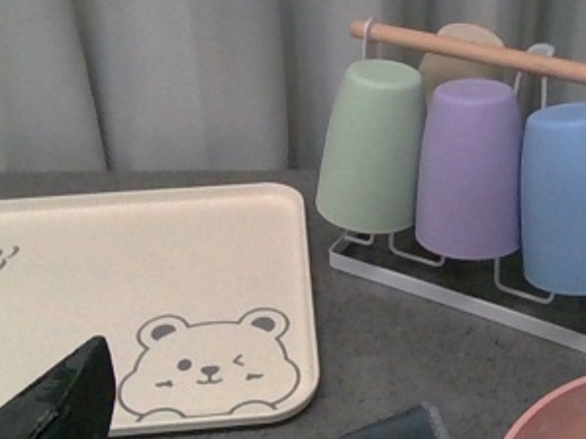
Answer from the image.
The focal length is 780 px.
more remote of pixel (416, 404) and pixel (30, 269): pixel (30, 269)
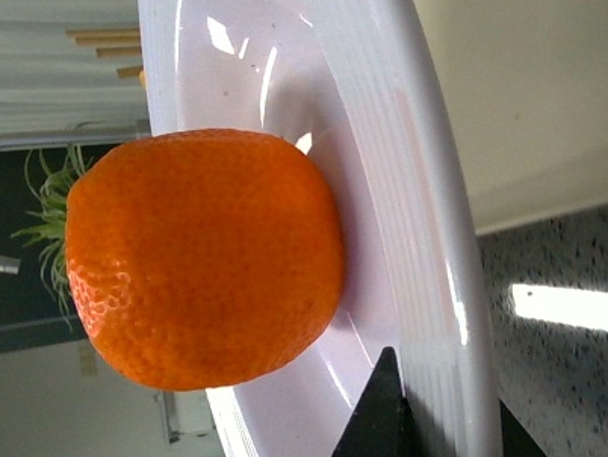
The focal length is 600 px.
more remote of pixel (516, 348) and pixel (339, 450): pixel (516, 348)
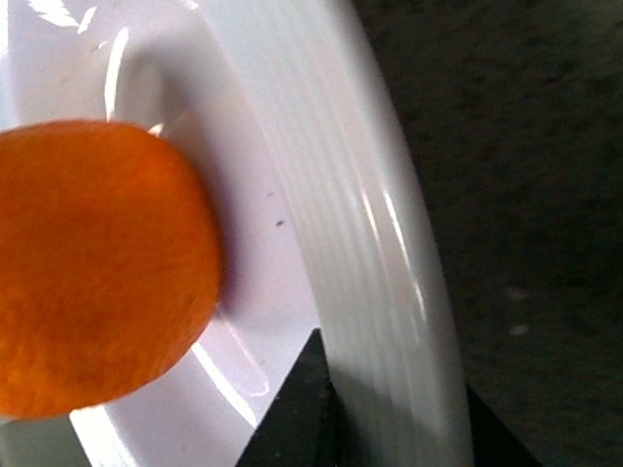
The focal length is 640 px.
more remote of pixel (124, 359) and pixel (250, 78): pixel (124, 359)
